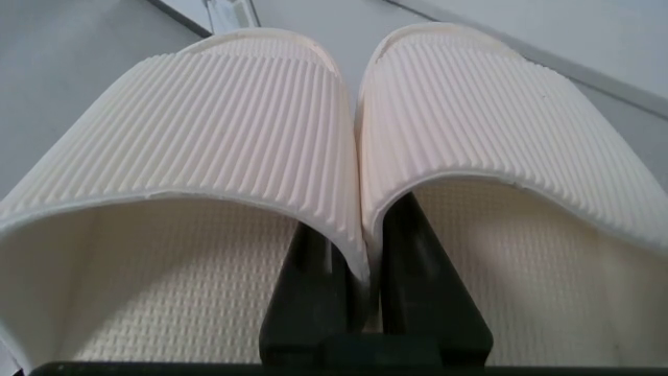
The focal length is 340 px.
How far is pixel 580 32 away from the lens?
28.1 centimetres

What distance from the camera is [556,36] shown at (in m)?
0.284

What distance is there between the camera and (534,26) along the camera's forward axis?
0.288 m

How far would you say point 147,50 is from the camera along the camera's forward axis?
1268 millimetres

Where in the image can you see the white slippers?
(240, 136)

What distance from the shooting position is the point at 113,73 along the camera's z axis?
1.242 m
